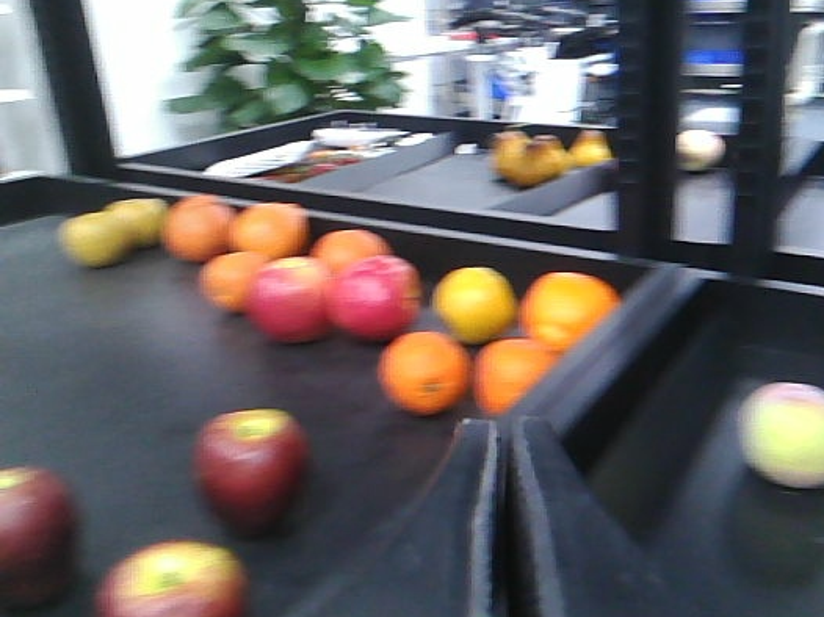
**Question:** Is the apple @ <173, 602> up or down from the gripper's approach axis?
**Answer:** down

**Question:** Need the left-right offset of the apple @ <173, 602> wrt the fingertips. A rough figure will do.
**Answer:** left 16 centimetres

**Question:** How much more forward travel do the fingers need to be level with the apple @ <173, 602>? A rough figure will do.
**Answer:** 21 centimetres

